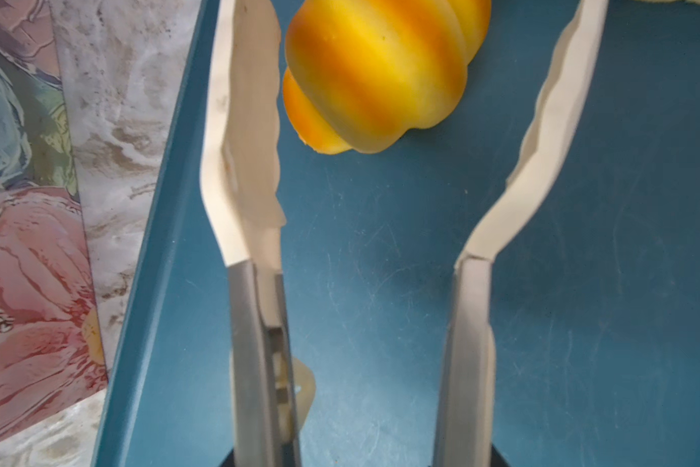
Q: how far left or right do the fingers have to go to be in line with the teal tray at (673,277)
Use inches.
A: right by 4.8in
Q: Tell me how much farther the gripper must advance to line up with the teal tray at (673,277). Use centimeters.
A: 5.3cm
